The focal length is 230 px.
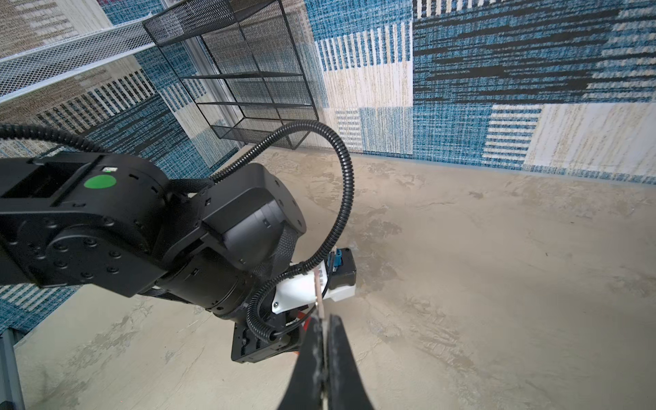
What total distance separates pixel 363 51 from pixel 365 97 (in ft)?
0.293

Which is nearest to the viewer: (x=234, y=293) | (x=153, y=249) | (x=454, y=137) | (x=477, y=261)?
(x=153, y=249)

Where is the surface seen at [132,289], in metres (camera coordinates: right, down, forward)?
(-0.132, 0.056, 0.158)

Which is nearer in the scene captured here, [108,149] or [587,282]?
[587,282]

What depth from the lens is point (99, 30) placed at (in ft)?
1.787

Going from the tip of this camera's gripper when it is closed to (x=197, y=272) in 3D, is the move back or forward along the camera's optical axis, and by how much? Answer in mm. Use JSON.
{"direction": "forward", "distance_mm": 84}

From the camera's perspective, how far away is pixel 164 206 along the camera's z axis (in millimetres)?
181

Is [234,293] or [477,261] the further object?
[477,261]

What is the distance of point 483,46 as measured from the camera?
1.229ft

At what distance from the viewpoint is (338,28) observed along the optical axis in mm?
471

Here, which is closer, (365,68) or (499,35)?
(499,35)

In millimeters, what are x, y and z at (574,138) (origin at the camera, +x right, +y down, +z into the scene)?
(417, -99, 385)

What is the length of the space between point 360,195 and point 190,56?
673 millimetres

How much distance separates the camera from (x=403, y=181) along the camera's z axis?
0.493 meters

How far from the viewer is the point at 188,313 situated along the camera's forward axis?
41.3cm

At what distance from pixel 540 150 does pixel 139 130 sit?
0.942m

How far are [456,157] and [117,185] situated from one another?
563 mm

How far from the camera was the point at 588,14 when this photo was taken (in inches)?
11.82

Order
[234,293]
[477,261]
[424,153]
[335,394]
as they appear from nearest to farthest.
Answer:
[335,394]
[234,293]
[477,261]
[424,153]

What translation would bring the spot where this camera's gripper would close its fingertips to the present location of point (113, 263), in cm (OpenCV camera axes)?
(-13.1, -1.4, 5.1)

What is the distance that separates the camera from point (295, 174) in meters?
0.625

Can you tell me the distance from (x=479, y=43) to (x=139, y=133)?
816 mm

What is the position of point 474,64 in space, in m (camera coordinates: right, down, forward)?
(0.256, -0.221, 0.395)

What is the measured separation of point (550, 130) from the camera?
0.395 meters

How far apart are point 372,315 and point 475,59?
424mm

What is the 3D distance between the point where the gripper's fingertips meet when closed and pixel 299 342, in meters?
0.174

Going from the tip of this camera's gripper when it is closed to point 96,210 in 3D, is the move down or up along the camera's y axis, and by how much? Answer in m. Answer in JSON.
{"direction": "up", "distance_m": 0.046}
